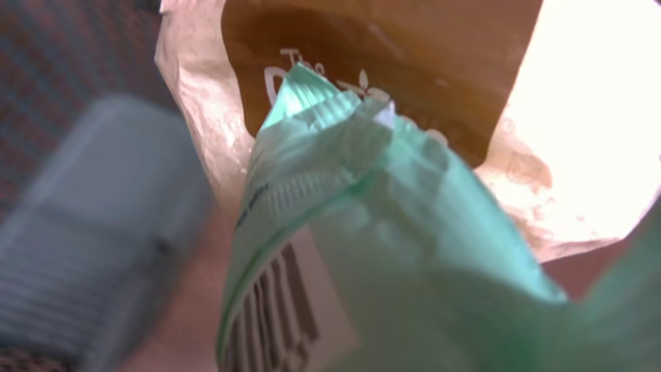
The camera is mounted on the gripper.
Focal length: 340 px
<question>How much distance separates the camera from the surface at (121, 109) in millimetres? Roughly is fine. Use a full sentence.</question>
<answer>Looking through the camera, the surface at (121, 109) is about 530 millimeters away.</answer>
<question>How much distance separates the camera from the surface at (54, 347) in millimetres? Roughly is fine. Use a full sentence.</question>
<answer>Looking through the camera, the surface at (54, 347) is about 401 millimeters away.</answer>
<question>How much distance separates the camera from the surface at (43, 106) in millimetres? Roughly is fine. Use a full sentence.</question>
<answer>Looking through the camera, the surface at (43, 106) is about 420 millimeters away.</answer>
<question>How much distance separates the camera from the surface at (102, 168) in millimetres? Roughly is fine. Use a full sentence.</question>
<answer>Looking through the camera, the surface at (102, 168) is about 492 millimeters away.</answer>
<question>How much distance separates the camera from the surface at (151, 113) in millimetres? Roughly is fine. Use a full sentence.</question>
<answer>Looking through the camera, the surface at (151, 113) is about 540 millimeters away.</answer>
